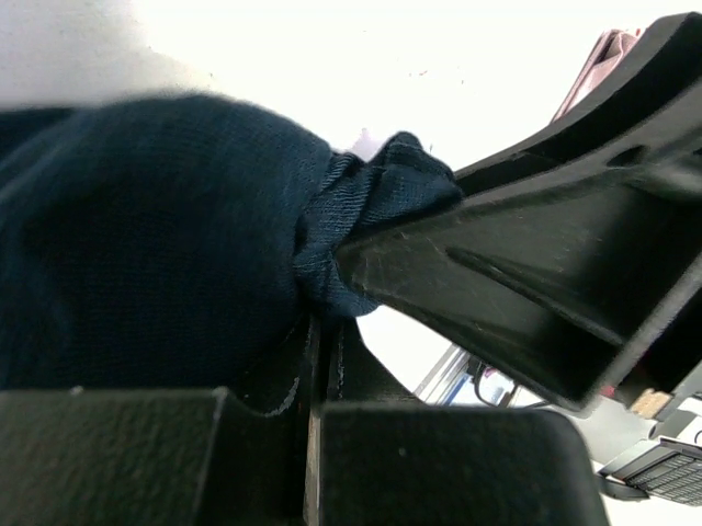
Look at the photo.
What is the distance between the camera and pixel (678, 104)? Answer in a sentence.
It's about 9.8 cm away.
Range to pixel (335, 342)? Tell me briefly.
About 10.8 cm.
What's the camera depth reading for pixel (165, 363)? Tell me briefly.
Roughly 10.4 cm.
Please report the distance between the lens and pixel (508, 233). Tell me briefly.
Estimated at 11.0 cm.
What distance is pixel (151, 330) from the camera at? Answer in a sentence.
I'd estimate 9.8 cm.
Determine whether pixel (580, 176) is positioned at a distance of less than 6 cm from the camera.
No
